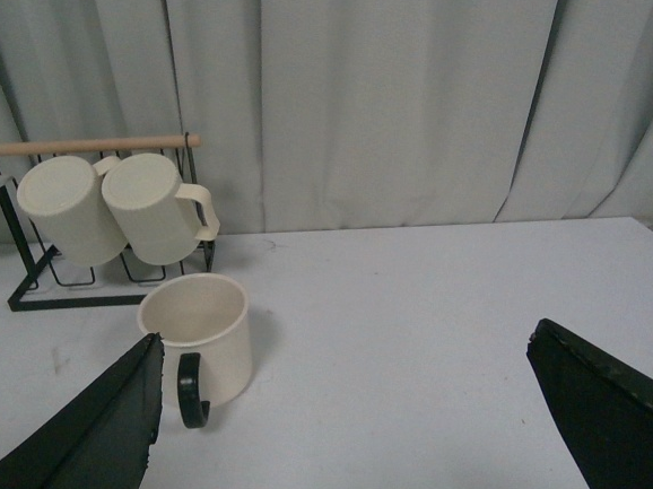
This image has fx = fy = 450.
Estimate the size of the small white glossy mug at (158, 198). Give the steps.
True span ≈ 11.6 cm
Endpoints: (134, 156), (189, 253)
Span in pixels = √((189 − 134)² + (253 − 156)²) = 112 px
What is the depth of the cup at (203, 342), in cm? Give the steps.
True span ≈ 11.9 cm
Endpoints: (181, 276), (223, 402)
Span in pixels = √((223 − 181)² + (402 − 276)²) = 133 px
Distance from the camera = focal length × true span / span in pixels = 450 × 11.9 / 133 = 40.3 cm
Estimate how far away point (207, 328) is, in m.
0.45
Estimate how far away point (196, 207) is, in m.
0.51
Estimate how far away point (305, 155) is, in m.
0.57
